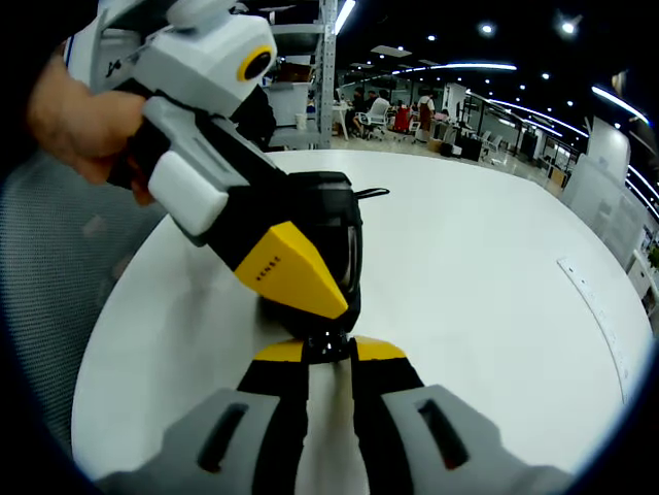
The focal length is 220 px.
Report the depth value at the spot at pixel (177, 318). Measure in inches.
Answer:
5.1 in
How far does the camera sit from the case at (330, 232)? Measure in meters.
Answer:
0.106 m
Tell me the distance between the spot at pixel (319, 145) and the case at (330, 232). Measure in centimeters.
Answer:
89.7 cm
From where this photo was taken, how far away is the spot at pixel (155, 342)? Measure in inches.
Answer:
4.3 in
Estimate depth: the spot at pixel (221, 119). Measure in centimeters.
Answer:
11.6 cm
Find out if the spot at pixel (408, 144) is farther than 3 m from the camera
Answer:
yes
